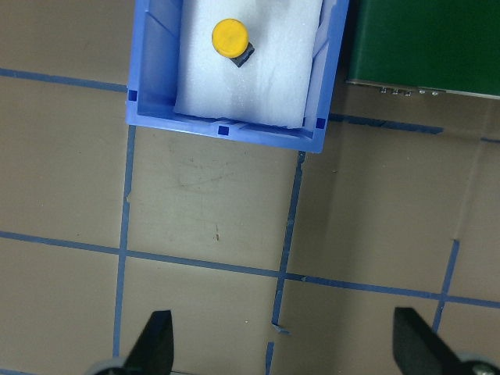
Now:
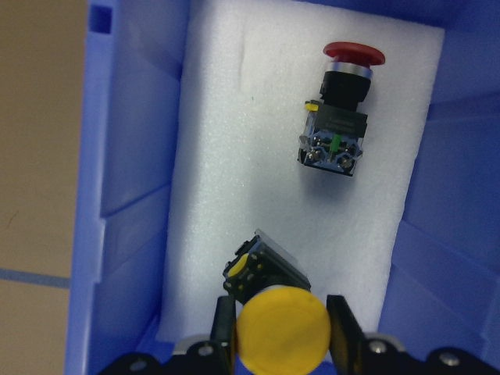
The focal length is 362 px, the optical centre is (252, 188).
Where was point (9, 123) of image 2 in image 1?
out of view
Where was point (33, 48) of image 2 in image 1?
out of view
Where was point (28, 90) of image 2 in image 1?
out of view
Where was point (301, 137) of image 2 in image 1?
out of view
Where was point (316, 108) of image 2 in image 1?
out of view
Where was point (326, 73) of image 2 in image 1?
out of view
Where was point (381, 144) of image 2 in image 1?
out of view
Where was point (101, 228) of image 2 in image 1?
out of view
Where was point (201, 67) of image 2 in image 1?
out of view
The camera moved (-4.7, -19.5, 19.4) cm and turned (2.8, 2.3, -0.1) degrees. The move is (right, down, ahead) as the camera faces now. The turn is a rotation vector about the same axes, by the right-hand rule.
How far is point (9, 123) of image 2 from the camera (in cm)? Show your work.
In image 1: out of view, so can't triangulate
Depth by eye ≈ 28.5 cm
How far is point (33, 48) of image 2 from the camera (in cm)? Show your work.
In image 1: out of view, so can't triangulate
Depth by eye ≈ 27.7 cm
